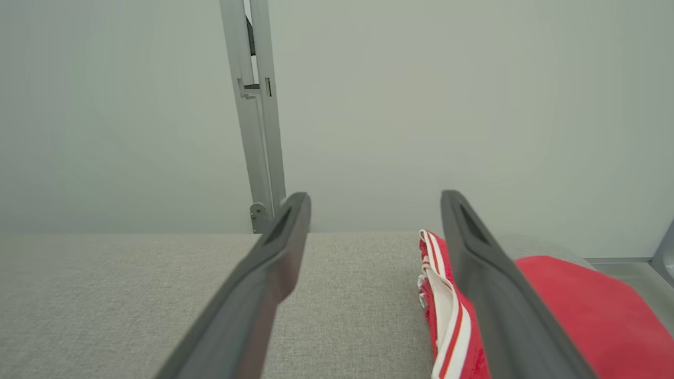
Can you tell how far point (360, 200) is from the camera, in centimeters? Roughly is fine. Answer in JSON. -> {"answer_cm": 68}
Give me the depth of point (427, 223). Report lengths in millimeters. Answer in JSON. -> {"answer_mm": 694}
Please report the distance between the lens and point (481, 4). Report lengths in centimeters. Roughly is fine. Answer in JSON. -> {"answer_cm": 51}
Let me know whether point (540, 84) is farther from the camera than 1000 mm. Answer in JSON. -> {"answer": false}
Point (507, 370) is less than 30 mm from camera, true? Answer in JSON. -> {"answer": false}
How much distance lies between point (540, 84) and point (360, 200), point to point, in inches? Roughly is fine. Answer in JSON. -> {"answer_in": 16}
